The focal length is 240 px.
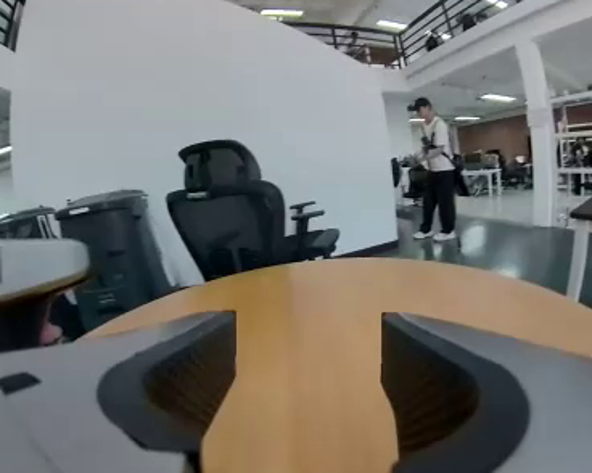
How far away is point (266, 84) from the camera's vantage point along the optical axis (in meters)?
2.04

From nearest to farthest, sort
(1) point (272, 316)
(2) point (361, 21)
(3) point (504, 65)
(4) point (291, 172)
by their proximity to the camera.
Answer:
(1) point (272, 316), (4) point (291, 172), (3) point (504, 65), (2) point (361, 21)

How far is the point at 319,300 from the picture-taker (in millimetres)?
614

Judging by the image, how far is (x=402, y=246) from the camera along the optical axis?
9.455 feet

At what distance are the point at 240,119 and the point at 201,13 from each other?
1214mm

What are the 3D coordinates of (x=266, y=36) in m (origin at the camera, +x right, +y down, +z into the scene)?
(-0.324, -1.988, 1.928)

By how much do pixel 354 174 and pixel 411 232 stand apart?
152.9 cm

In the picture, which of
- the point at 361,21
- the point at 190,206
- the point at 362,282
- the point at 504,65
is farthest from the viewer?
the point at 361,21

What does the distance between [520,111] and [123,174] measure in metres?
8.63

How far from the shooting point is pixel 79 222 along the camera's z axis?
1.28m

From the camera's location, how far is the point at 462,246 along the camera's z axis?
2549mm

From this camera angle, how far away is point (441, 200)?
8.882 ft

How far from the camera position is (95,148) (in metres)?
1.74

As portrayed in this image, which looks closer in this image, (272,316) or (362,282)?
(272,316)

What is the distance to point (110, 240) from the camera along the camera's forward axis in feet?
4.51

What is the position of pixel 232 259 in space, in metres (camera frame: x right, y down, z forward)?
(-0.252, 0.096, 0.965)

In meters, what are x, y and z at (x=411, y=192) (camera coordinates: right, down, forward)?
(2.672, -0.967, 5.230)

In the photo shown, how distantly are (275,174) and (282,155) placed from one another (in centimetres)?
19.8

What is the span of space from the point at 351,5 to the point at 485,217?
6291 millimetres

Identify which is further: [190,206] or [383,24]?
[383,24]

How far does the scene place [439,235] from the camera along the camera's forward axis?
2.87m

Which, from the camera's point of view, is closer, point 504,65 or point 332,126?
point 332,126

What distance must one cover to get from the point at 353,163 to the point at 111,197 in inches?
87.11
